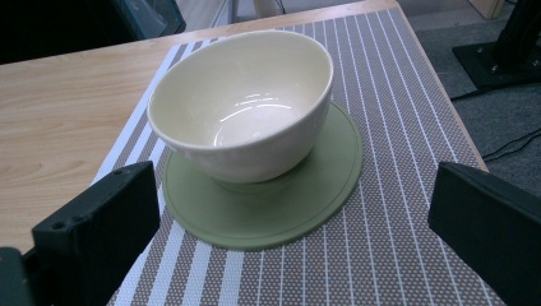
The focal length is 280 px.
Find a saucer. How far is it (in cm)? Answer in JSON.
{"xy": [254, 216], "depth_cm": 18.5}
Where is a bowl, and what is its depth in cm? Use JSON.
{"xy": [237, 109], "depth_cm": 23.6}
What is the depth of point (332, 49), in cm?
30.7
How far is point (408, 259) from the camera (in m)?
0.153
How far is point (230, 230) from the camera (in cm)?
18.3
